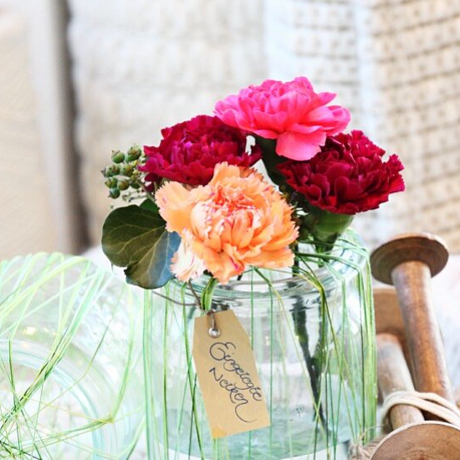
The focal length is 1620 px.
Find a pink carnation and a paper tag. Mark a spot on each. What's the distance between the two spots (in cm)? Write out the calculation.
Pink carnation: at (285, 115), depth: about 78.4 cm
Paper tag: at (228, 375), depth: about 81.0 cm
Difference in the image plane: about 13.1 cm
Depth difference = 81.0 - 78.4 = 2.6 cm
Total distance = sqrt(difference in the image plane^2 + depth difference^2) = sqrt(13.1^2 + 2.6^2) = 13.4 cm
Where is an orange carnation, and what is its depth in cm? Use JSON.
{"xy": [227, 224], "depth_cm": 76.3}
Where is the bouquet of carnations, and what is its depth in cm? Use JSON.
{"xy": [234, 196], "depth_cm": 77.0}
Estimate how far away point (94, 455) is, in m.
0.863
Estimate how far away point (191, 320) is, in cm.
82.8
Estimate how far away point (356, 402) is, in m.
0.855
